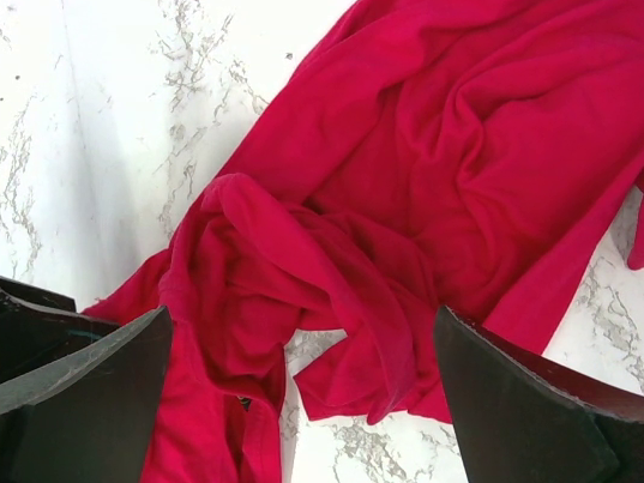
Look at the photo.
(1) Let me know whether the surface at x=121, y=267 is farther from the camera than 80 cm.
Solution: Nope
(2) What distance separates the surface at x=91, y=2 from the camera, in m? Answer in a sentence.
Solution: The distance from the camera to the surface at x=91, y=2 is 0.369 m.
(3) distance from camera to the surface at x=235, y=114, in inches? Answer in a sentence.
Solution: The surface at x=235, y=114 is at a depth of 13.0 in.
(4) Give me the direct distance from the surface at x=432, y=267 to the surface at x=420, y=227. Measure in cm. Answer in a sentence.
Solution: The distance separating the surface at x=432, y=267 and the surface at x=420, y=227 is roughly 2.6 cm.
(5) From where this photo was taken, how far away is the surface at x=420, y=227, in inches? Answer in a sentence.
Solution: The distance from the camera to the surface at x=420, y=227 is 11.3 in.
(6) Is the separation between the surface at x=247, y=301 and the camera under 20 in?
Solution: Yep
